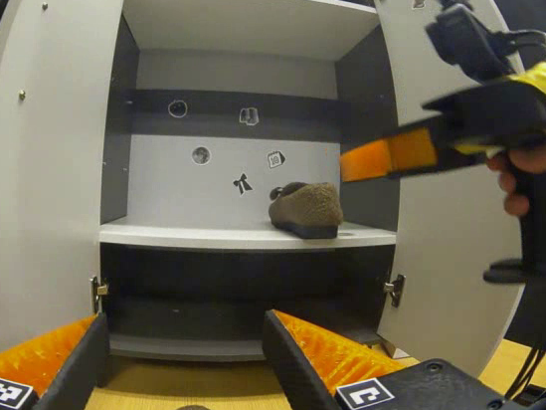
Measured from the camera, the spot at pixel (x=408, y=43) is 0.440 meters away.
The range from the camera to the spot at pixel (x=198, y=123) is 0.669 meters.
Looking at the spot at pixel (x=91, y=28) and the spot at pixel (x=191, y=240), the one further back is the spot at pixel (x=191, y=240).
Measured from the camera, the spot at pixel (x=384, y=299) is 0.550 meters away.
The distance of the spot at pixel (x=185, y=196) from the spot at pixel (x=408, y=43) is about 0.569 meters.
